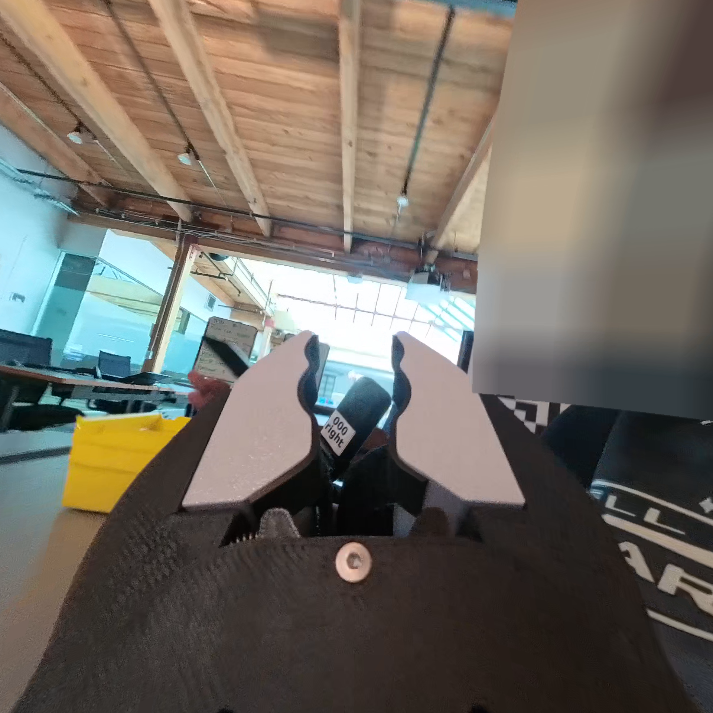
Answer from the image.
Checking: how far is point (204, 190) from my camera right now? Answer in a sentence.
Its depth is about 4.21 metres.
How far into the scene is point (84, 510), counting from the camera? Tell me briefly.
Estimated at 0.36 metres.
Measure the straight-line distance from point (650, 578) to point (204, 190). Tell me briefly.
roughly 5.27 metres
what is distance of point (486, 103) to the camera
Tell me briefly.
Depth: 2.39 metres.
What is the distance between the camera and point (337, 530)? Answer in a sentence.
It's roughly 0.24 metres from the lens.
